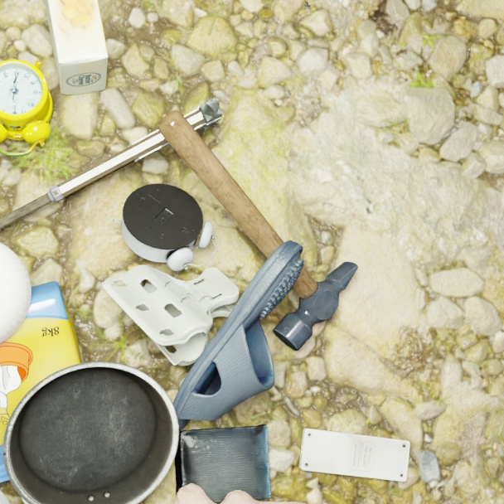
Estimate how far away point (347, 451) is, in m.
0.93
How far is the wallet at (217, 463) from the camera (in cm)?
90.5
